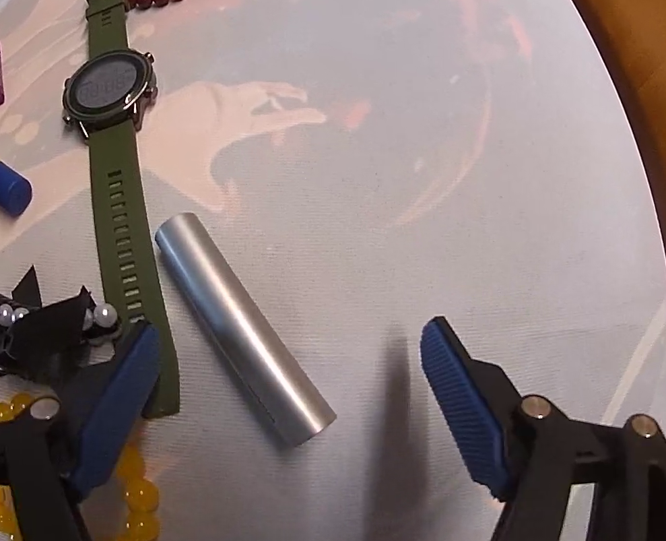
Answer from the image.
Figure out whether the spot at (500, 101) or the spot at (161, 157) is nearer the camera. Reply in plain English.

The spot at (161, 157).

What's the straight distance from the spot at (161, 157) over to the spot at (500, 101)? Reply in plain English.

Estimated: 167 millimetres.

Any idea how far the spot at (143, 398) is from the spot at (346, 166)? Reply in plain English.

I get 116 millimetres.

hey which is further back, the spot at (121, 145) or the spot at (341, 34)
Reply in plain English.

The spot at (341, 34) is further away.

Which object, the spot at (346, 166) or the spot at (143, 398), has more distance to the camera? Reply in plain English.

The farther one is the spot at (346, 166).

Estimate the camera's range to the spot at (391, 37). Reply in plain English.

192 millimetres or so.

